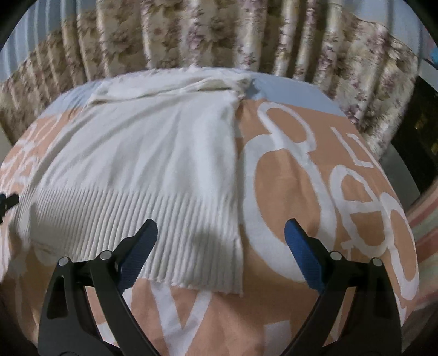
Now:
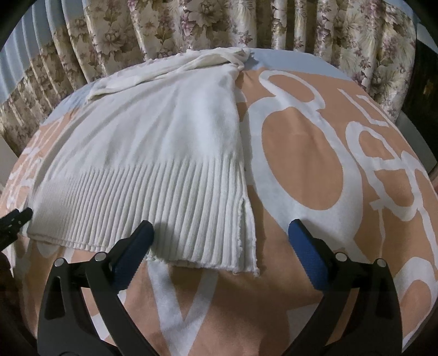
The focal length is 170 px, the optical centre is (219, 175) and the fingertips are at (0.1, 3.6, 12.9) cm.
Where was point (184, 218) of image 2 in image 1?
[184, 249]
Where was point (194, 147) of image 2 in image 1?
[195, 184]
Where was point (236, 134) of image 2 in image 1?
[232, 175]
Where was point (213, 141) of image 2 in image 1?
[212, 182]
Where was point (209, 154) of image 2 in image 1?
[208, 194]
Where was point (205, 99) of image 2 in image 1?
[207, 134]
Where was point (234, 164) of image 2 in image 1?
[229, 205]
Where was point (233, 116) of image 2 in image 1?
[231, 155]
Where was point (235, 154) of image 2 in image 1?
[230, 195]
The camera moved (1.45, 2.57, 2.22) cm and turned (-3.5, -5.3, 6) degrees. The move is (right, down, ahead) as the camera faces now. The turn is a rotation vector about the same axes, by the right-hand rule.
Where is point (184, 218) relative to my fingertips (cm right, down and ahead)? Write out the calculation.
In image 1: (184, 249)
Lens distortion: small
Corrected for the turn = (184, 249) rotated by (3.5, 5.3, -6) degrees = (208, 238)
Shift in x = 208 − 184 = 24 px
Pixels from centre = 208 − 219 = -11 px
Depth = (focal length × move right − pixels from centre × move ahead) / shift = (170 × 1.45 − (-11) × 2.22) / 24 = (246.5 − (-24.42)) / 24 = 270.92 / 24 = 11.3 cm
Right of the camera ≈ -2.4 cm
Down from the camera ≈ 3.0 cm
From the fingertips = (right, down, depth) − fingertips = (-2.4, 3.0, 11.3) − (0.1, 3.6, 12.9) = (-2.5, -0.6, -1.6) cm
Would closing now pinch that exact spot? maybe
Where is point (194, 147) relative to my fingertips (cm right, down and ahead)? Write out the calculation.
In image 1: (195, 184)
Lens distortion: small
Corrected for the turn = (195, 184) rotated by (3.5, 5.3, -6) degrees = (211, 175)
Shift in y = 175 − 147 = 28 px
Pixels from centre = 175 − 175 = 0 px
Depth = (focal length × move down − pixels from centre × move ahead) / shift = (170 × 2.57 − 0 × 2.22) / 28 = (436.9 − 0) / 28 = 436.9 / 28 = 15.6 cm
Right of the camera = (x − centre x) × depth / focal length = (194 − 219) × 15.6 / 170 = -2.3 cm
Down from the camera = (y − centre y) × depth / focal length = (147 − 175) × 15.6 / 170 = -2.6 cm
From the fingertips = (right, down, depth) − fingertips = (-2.3, -2.6, 15.6) − (0.1, 3.6, 12.9) = (-2.4, -6.2, 2.7) cm
Would closing now pinch that exact spot? no
